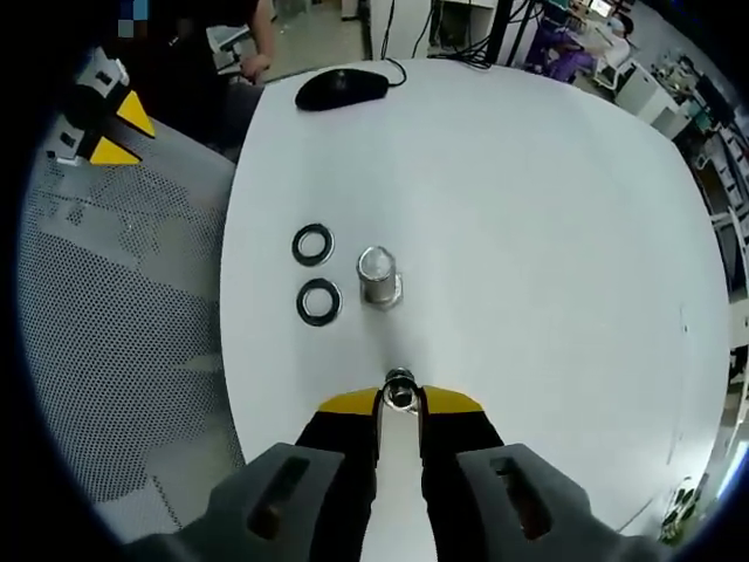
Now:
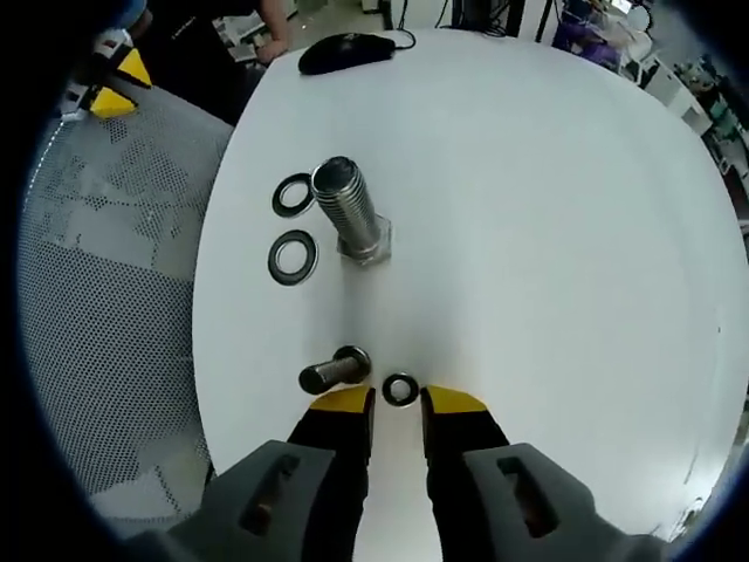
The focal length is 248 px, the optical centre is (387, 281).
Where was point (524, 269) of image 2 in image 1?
[506, 302]
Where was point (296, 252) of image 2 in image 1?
[322, 298]
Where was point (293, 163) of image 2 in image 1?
[303, 211]
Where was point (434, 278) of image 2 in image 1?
[437, 315]
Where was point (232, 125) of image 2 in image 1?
[233, 162]
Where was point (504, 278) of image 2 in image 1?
[490, 310]
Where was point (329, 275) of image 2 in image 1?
[353, 317]
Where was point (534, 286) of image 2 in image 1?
[513, 314]
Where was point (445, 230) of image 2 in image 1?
[443, 275]
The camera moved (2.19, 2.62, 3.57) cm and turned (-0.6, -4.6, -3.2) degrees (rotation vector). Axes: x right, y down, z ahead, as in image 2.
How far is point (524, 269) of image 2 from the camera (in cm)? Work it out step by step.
Match in image 1: (506, 302)
Lens distortion: too large to triangulate
Depth by eye ≈ 13.0 cm
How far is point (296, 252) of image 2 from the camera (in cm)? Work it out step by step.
Match in image 1: (322, 298)
Lens distortion: small
Corrected for the turn = (322, 298) rotated by (0.6, 4.6, 3.2) degrees = (342, 292)
Shift in x = 342 - 296 = 46 px
Pixels from centre = 342 - 387 = -45 px
Depth = (focal length × move right - pixels from centre × move ahead) / shift = (248 × 2.19 - (-45) × 3.57) / 46 = (543.12 - (-160.65)) / 46 = 703.77 / 46 = 15.3 cm
